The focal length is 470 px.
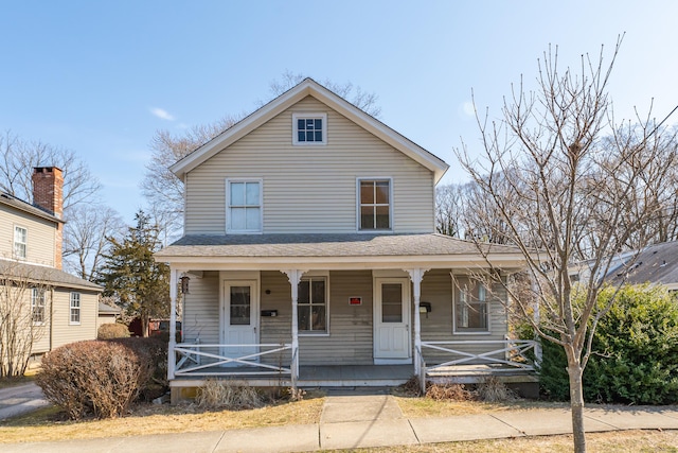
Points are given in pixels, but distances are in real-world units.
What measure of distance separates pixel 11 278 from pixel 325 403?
1128 cm

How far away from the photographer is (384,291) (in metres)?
12.3

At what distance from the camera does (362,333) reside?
12180mm

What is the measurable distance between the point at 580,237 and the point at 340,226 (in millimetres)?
7842

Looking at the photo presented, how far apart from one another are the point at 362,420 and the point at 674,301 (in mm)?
6503

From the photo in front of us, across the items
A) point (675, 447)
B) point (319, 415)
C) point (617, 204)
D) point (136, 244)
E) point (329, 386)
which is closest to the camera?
point (617, 204)

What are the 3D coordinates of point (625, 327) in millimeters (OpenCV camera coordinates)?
(5389, 1893, 8836)

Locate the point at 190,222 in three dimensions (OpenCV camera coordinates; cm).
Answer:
(-398, -11, 1257)

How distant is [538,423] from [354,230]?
670 centimetres

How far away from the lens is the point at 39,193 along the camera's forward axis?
21.3 meters

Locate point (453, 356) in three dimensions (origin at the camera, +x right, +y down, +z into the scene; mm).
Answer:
(2909, 3297, 11891)

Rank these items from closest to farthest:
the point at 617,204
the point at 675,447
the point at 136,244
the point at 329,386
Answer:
the point at 617,204 < the point at 675,447 < the point at 329,386 < the point at 136,244

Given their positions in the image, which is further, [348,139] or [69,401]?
[348,139]

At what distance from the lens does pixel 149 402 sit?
9.97m

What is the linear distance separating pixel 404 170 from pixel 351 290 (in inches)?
141

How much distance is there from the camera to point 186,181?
12.8 m

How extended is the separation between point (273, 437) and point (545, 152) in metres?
5.57

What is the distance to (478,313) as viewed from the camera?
1229 centimetres

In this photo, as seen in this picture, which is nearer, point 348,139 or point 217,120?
point 348,139

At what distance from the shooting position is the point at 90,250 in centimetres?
4066

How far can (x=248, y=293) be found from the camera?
12367 mm

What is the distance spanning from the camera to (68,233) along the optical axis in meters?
40.1

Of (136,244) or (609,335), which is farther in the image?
(136,244)
